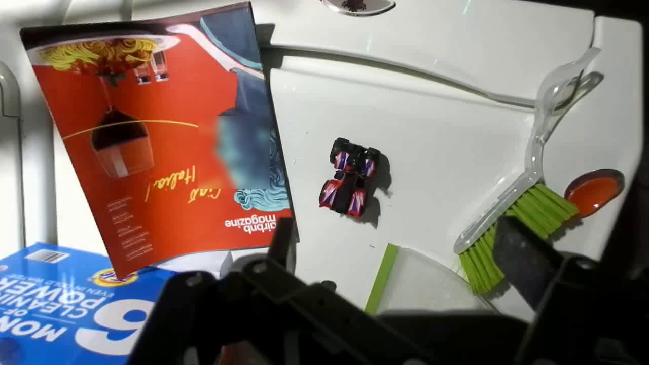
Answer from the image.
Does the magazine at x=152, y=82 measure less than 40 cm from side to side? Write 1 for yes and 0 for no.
1

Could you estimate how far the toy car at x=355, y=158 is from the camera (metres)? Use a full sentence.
Looking through the camera, the toy car at x=355, y=158 is about 0.386 m away.

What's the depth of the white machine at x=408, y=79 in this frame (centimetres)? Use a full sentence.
Relative to the camera, the white machine at x=408, y=79 sits at a depth of 43.7 cm.

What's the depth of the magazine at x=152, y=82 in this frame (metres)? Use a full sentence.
Along the camera's viewing axis, the magazine at x=152, y=82 is 0.421 m out.

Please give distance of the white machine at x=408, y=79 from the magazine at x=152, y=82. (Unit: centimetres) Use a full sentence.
The distance from the white machine at x=408, y=79 to the magazine at x=152, y=82 is 29.4 cm.

